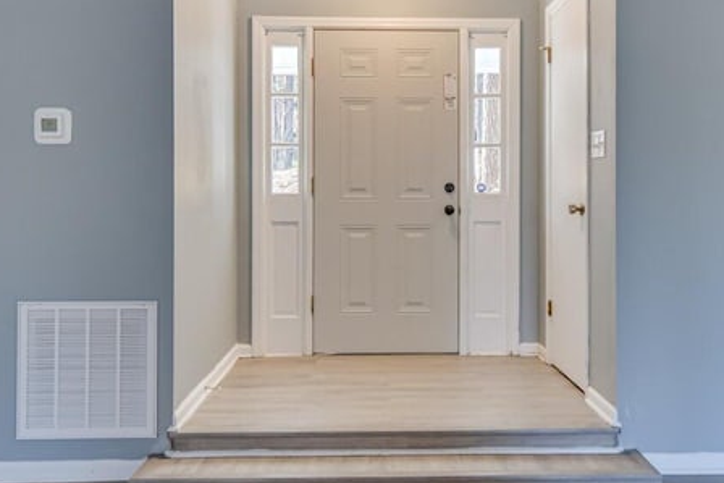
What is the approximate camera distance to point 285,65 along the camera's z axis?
4279 millimetres

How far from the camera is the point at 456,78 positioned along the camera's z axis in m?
4.24

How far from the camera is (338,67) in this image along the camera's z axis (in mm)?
4262

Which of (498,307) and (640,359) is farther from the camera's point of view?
(498,307)

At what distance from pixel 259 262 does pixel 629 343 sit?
229 cm

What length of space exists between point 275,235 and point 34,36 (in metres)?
1.90

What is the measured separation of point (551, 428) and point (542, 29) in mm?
2443

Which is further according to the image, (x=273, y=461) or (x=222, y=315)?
(x=222, y=315)

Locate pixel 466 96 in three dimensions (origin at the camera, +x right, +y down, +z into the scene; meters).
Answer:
(0.65, -0.91, 4.24)

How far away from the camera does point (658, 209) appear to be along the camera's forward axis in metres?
2.82

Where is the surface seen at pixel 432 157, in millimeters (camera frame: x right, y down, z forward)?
(441, -526, 4278)

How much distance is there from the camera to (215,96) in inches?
143

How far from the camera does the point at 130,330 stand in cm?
287

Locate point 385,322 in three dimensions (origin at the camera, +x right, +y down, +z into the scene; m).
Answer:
(0.15, 0.50, 4.35)

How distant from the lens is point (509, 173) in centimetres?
426

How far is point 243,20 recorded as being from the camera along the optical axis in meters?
4.20

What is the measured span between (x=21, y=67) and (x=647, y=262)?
2685 millimetres

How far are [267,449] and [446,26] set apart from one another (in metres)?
2.71

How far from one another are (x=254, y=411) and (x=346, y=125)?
1.90 meters

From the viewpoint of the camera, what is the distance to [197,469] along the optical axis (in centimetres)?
275
